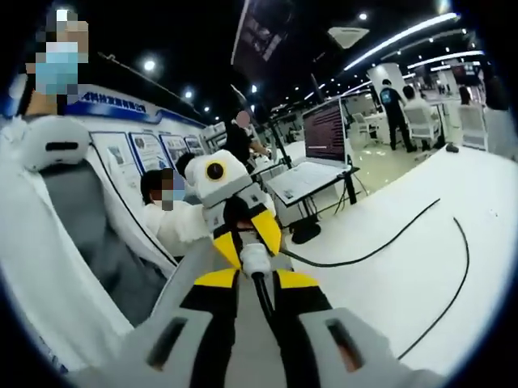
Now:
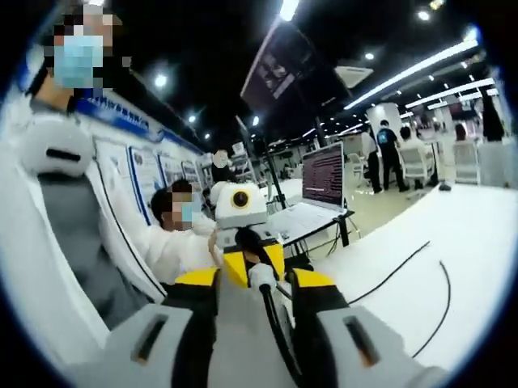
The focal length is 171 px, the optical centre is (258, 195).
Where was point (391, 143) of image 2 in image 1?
[395, 102]
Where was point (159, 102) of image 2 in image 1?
[152, 85]
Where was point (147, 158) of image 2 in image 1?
[149, 140]
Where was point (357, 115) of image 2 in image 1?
[358, 75]
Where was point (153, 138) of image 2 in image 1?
[152, 120]
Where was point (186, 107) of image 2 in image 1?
[181, 85]
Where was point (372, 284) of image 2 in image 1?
[381, 243]
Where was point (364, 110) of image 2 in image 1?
[365, 70]
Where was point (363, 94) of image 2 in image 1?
[361, 54]
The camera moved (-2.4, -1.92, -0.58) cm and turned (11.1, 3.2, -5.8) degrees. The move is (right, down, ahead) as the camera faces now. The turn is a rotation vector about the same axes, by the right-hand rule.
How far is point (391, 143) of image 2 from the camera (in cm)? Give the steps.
In image 1: (395, 102)
Lens distortion: too large to triangulate
Depth ≈ 253.7 cm
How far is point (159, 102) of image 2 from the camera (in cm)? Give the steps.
In image 1: (152, 85)
Lens distortion: too large to triangulate
Depth ≈ 215.3 cm
